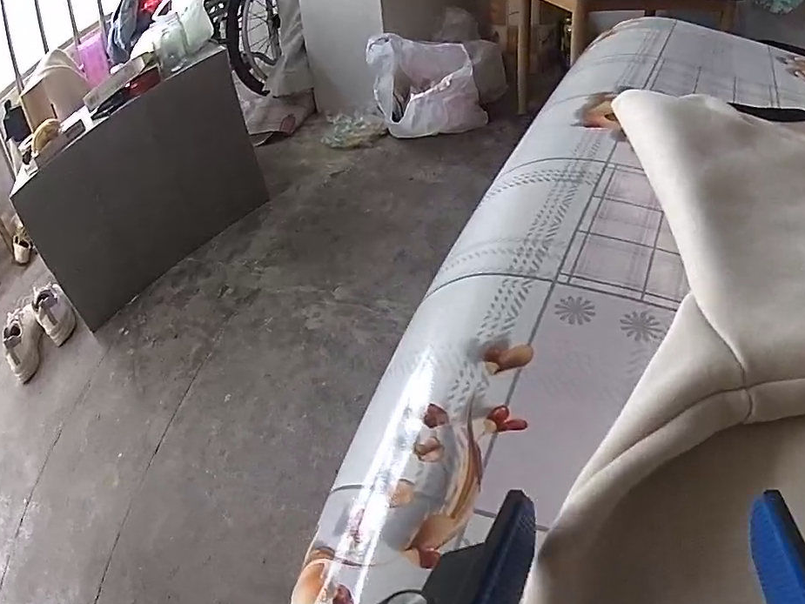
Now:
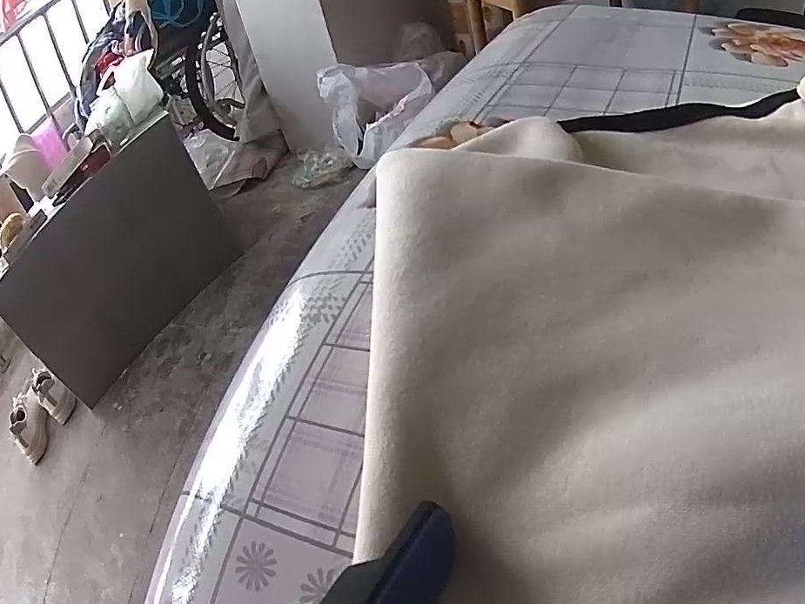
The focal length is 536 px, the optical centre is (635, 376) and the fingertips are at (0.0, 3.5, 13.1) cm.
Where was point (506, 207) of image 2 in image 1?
[723, 138]
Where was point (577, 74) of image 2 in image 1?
[702, 73]
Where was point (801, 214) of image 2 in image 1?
out of view
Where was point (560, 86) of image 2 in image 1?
[694, 80]
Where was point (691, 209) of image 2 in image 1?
out of view
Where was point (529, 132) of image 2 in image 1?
[709, 102]
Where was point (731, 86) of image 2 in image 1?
out of view
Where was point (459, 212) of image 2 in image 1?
[699, 133]
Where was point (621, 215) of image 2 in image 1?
[786, 158]
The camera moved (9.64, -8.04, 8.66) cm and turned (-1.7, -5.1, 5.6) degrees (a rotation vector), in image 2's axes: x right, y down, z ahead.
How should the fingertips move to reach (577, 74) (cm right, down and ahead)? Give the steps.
Match in image 1: (702, 73)
Lens distortion: too large to triangulate
Depth ≈ 27.9 cm
Right of the camera ≈ -3.4 cm
Down from the camera ≈ -17.8 cm
From the fingertips = (right, down, depth) - fingertips = (-3.4, -17.8, 27.9) - (0.0, 3.5, 13.1) = (-3.4, -21.3, 14.8) cm
Would the fingertips close on that exact spot? no
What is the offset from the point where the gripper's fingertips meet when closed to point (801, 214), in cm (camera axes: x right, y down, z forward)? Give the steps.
Match in image 1: out of view, so can't triangulate
Depth ≈ 15.3 cm
Right of the camera ≈ 5.1 cm
Down from the camera ≈ -4.9 cm
From the fingertips = (right, down, depth) - fingertips = (5.1, -4.9, 15.3) - (0.0, 3.5, 13.1) = (5.1, -8.4, 2.2) cm
Would the fingertips close on that exact spot? no
